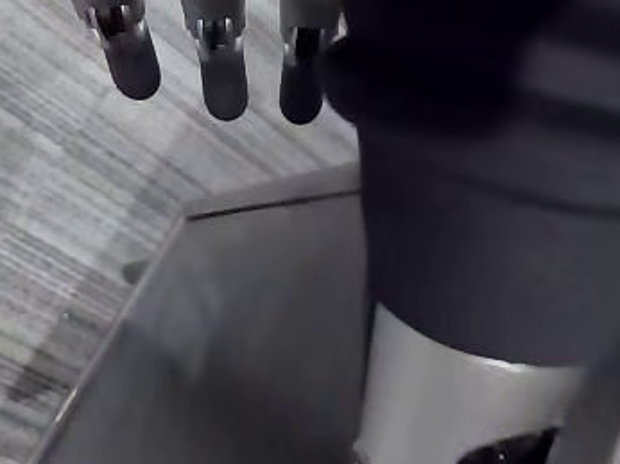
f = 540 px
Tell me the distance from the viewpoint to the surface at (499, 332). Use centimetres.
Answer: Estimated at 6 cm.
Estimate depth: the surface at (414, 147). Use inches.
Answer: Roughly 2 in.
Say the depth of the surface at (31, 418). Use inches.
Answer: About 22 in from the camera.
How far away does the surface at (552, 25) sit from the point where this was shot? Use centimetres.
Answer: It's 4 cm away.
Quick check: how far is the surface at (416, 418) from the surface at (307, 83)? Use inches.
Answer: Looks like 4 in.
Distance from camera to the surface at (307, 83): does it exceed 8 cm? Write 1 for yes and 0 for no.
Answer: 1
